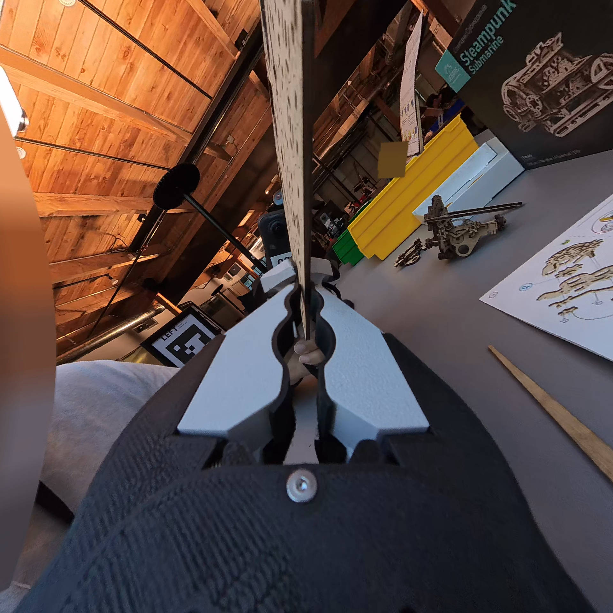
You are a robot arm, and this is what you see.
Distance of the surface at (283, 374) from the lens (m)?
Approx. 0.079m.
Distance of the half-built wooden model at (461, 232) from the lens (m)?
Approx. 0.279m.
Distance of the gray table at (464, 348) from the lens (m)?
Approx. 0.188m.
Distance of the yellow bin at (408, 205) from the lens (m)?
Approx. 0.527m.
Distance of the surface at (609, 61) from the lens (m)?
Approx. 0.174m.
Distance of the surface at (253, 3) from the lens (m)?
Approx. 3.150m.
